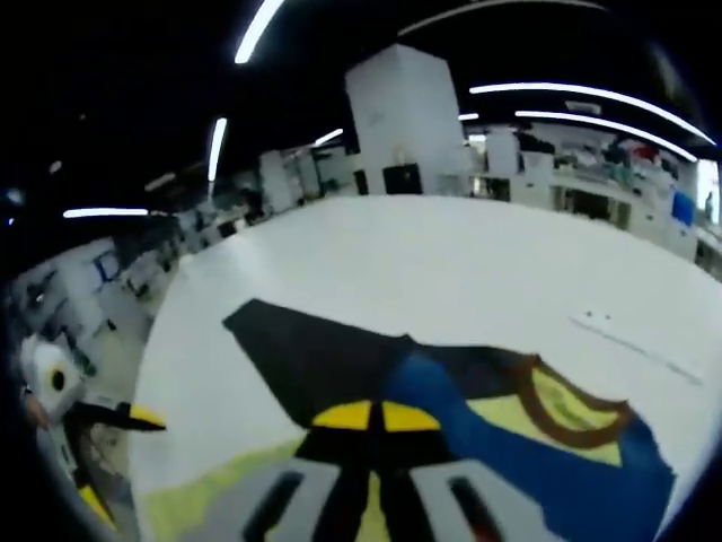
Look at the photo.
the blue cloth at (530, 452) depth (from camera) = 11.6 centimeters
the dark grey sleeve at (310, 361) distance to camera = 25.7 centimeters
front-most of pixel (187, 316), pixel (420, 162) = pixel (187, 316)
